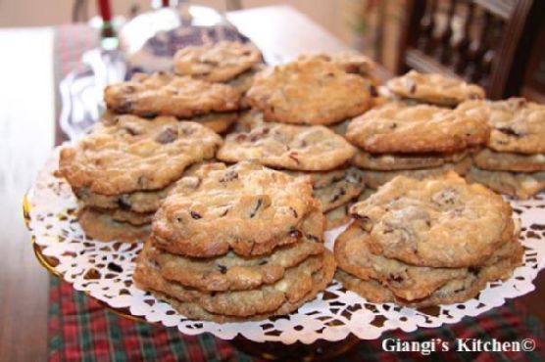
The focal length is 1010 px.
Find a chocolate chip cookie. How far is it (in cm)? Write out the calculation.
Location: (243, 300)
Opposite edges: (139, 287), (329, 281)
Apparent size = √((329 − 139)² + (287 − 281)²) = 190 px
Physical size ≈ 8.3 cm
Distance from the camera = focal length × physical size / apparent size = 1010 × 8.3 / 190 = 44.1 cm
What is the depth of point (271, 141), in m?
0.525
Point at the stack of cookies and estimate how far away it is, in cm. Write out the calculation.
Location: (235, 245)
Opposite edges: (139, 258), (322, 233)
Apparent size = √((322 − 139)² + (258 − 233)²) = 185 px
Physical size ≈ 8.1 cm
Distance from the camera = focal length × physical size / apparent size = 1010 × 8.1 / 185 = 44.2 cm
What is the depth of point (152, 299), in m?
0.453
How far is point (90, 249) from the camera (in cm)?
49.0
